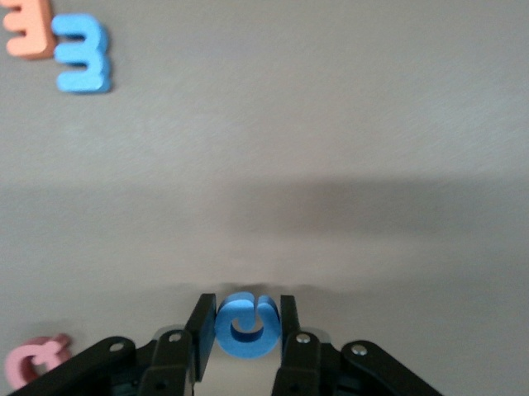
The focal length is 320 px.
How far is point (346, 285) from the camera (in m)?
0.176
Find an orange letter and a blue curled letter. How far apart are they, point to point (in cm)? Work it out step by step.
Orange letter: pixel (30, 18), depth ≈ 16.0 cm
Blue curled letter: pixel (246, 346), depth ≈ 15.2 cm
Gap across the image ≈ 19.4 cm
Depth gap = 16.0 − 15.2 = 0.8 cm
Total distance = √(gap across the image² + depth gap²) = √(19.4² + 0.8²) = 19.4 cm
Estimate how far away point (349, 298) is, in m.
0.176
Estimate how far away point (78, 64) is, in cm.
16.6
